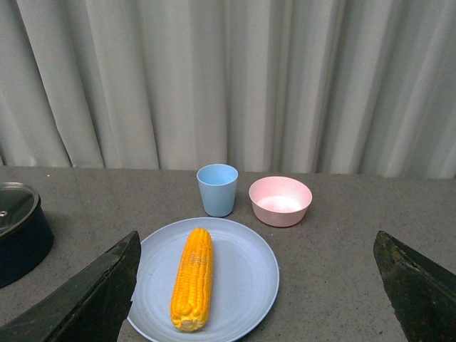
Does reaching the corn seen at 190,299 mean moving the hand left or right? -> Left, I think.
Up-down offset from the TCP line to the plate seen at 246,267, per the wrist camera? -> About 27.6cm down.
Along the approach vector, what's the offset from the TCP to the plate seen at 246,267? -> 23.3cm forward.
Should the arm shift up or down, in the image from its camera, to be aimed at the corn seen at 190,299? -> Move the hand down.
